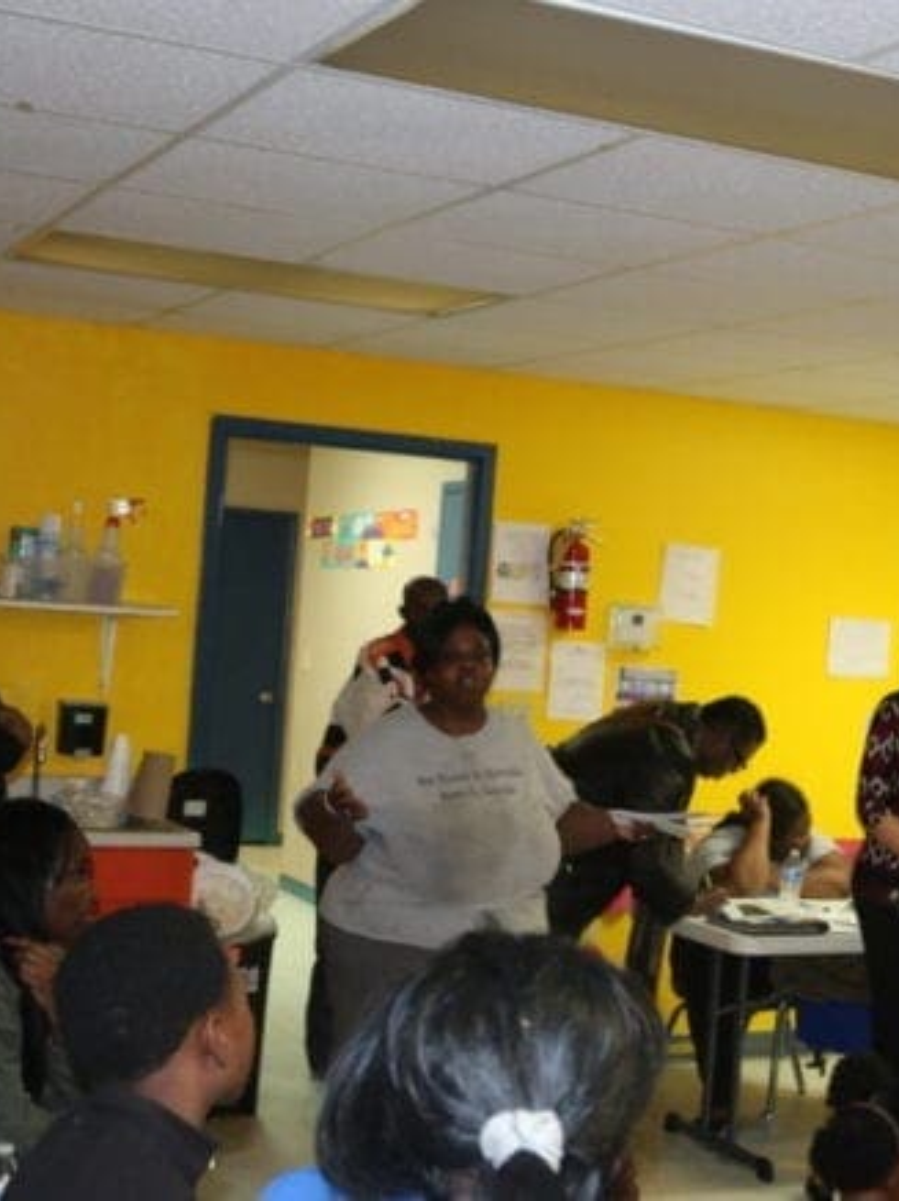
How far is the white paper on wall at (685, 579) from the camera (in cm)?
764.5
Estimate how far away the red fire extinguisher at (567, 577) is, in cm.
727.7
